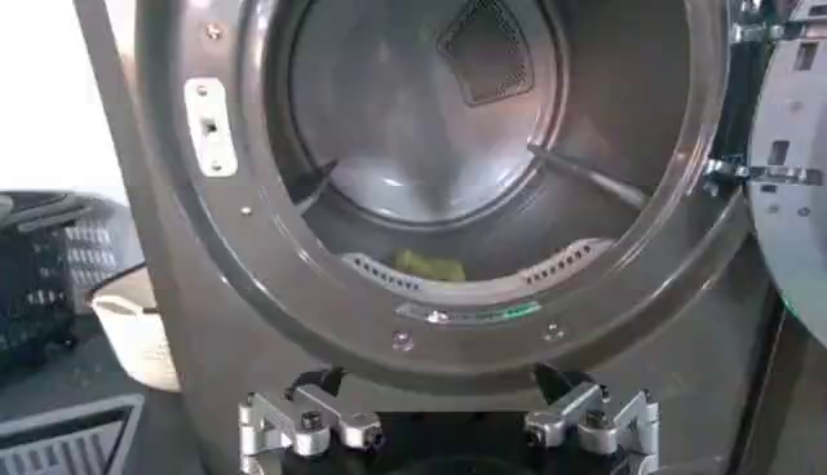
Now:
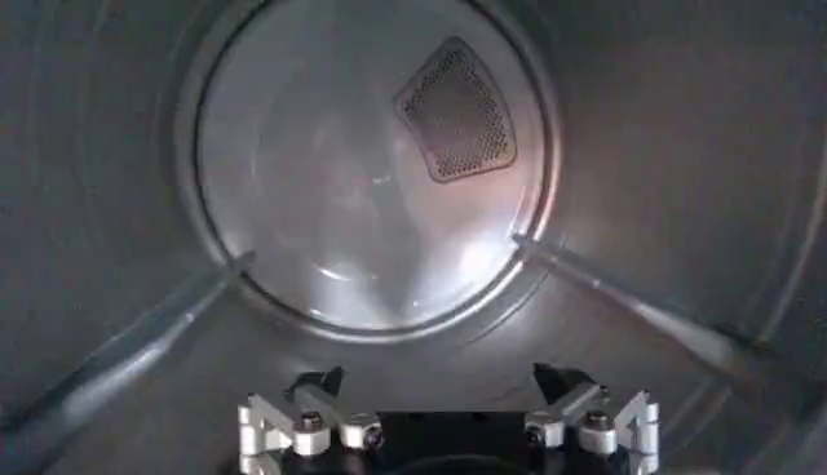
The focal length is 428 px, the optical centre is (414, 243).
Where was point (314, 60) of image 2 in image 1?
out of view
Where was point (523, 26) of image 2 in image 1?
out of view
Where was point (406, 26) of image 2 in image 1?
out of view
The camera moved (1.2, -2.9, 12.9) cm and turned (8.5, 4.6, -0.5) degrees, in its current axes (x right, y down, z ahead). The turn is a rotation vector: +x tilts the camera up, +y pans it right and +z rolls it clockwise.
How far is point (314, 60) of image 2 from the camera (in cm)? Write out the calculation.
Same point in image 1: out of view, so can't triangulate
Estimated depth ≈ 71.9 cm
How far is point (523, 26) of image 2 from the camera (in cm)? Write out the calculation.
Same point in image 1: out of view, so can't triangulate
Estimated depth ≈ 70.2 cm
